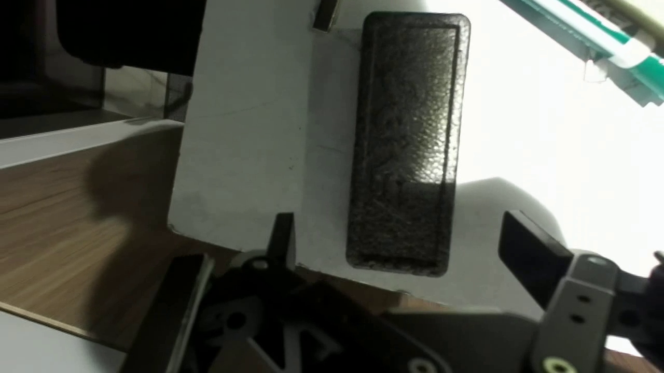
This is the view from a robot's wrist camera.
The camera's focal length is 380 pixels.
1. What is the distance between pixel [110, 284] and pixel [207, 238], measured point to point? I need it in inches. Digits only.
10.6
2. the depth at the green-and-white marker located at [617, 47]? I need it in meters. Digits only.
0.175
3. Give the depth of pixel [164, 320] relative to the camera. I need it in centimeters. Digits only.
8.9
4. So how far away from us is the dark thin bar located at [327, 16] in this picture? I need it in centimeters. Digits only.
21.1
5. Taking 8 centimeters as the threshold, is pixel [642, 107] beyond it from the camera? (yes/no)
yes
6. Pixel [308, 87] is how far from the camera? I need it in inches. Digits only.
8.6
